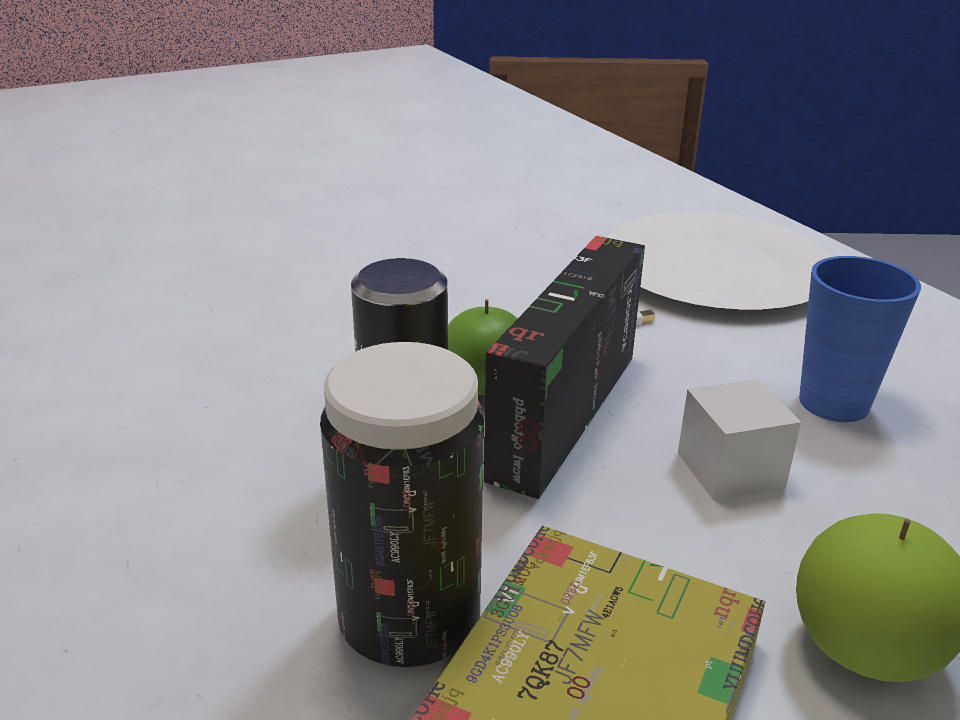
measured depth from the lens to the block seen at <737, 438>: 53.9 centimetres
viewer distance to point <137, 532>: 52.9 centimetres
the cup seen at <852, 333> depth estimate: 59.1 centimetres
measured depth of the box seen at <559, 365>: 53.1 centimetres
